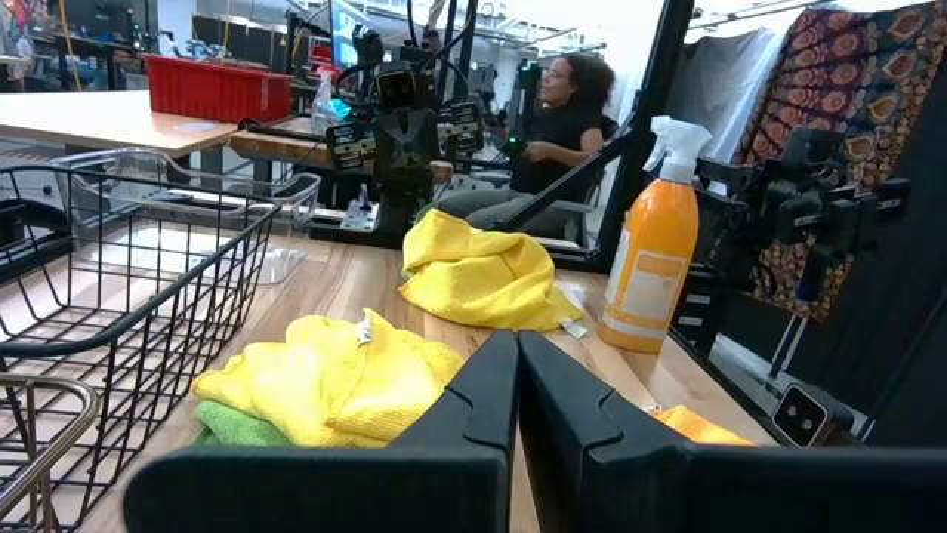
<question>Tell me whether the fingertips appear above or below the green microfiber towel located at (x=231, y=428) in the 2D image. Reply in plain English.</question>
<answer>The fingertips appear above the green microfiber towel located at (x=231, y=428) in the 2D image.</answer>
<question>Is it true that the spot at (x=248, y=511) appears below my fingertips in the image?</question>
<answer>Yes.</answer>
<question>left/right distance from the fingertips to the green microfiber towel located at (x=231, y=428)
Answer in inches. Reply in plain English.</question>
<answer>Measured left/right from the fingertips, the green microfiber towel located at (x=231, y=428) sits 6.4 in left.</answer>
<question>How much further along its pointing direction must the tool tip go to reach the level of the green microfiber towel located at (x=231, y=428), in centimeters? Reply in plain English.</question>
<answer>The gripper's remaining advance to be level with the green microfiber towel located at (x=231, y=428) is 14.5 cm.</answer>
